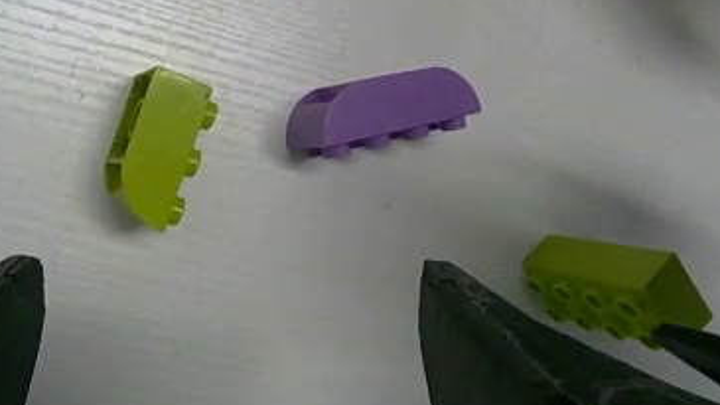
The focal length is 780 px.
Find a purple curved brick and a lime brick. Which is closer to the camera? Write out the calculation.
Purple curved brick: pixel (383, 113), depth ≈ 26.1 cm
Lime brick: pixel (160, 147), depth ≈ 23.6 cm
Compare the depths: 23.6 < 26.1
Answer: lime brick
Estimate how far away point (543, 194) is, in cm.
32.5
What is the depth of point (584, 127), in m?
0.33
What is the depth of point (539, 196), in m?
0.32
